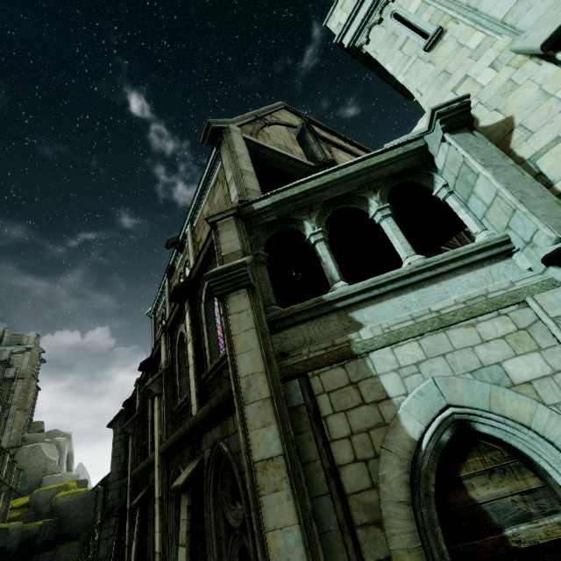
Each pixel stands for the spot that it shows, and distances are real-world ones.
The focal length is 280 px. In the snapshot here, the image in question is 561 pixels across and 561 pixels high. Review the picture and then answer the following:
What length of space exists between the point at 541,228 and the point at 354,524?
4.46 metres

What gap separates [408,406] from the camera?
11.7 ft

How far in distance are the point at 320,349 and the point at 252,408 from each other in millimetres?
1286

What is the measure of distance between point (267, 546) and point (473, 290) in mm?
4279

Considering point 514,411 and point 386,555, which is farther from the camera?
point 514,411

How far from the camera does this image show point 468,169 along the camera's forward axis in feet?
15.7

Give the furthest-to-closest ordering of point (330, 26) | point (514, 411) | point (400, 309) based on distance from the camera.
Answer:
point (330, 26) → point (400, 309) → point (514, 411)

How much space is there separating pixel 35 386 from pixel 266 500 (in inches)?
2189

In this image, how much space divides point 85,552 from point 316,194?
41.5 metres

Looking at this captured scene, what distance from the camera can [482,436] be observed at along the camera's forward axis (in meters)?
3.31

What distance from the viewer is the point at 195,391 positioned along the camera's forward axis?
19.8ft

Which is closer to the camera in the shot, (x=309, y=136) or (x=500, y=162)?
(x=500, y=162)

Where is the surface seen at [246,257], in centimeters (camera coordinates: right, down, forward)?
(-60, -41, 501)

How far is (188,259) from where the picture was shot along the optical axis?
12078 mm

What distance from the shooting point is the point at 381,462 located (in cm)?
335

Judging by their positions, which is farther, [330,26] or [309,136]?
[309,136]

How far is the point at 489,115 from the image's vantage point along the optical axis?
5324mm

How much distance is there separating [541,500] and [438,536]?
3.83 ft

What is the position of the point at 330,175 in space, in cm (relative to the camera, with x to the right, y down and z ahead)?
(103, -218, 584)

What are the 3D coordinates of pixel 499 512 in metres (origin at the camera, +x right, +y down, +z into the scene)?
(2.35, 2.49, 3.01)

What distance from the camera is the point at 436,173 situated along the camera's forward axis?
5617 mm

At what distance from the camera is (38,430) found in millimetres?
45625

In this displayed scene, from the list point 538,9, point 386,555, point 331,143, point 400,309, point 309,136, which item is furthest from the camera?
point 331,143
